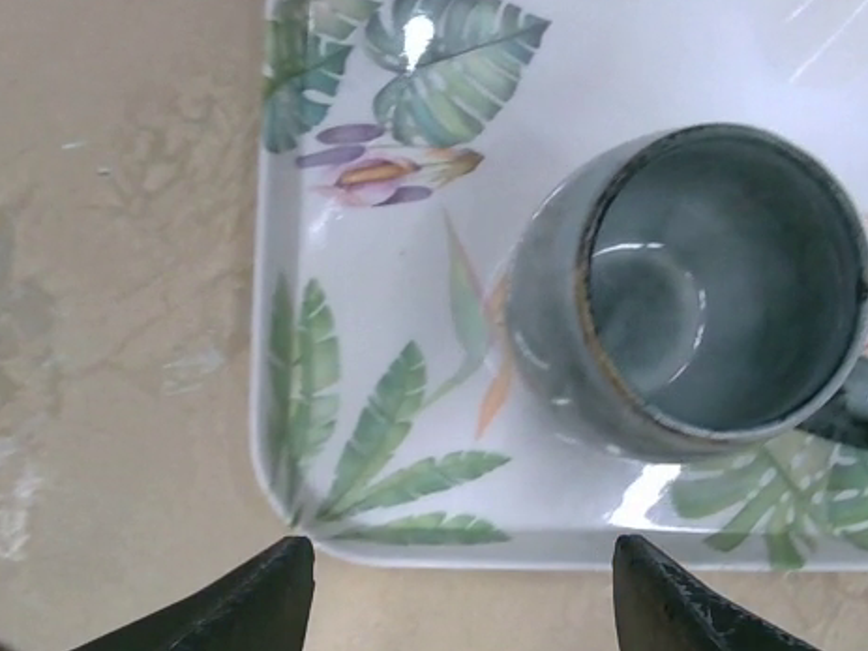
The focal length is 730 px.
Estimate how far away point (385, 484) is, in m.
0.26
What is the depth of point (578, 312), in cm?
17.7
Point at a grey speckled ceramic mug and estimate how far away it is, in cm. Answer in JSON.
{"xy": [690, 301], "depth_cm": 26.3}
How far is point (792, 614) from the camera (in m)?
0.29
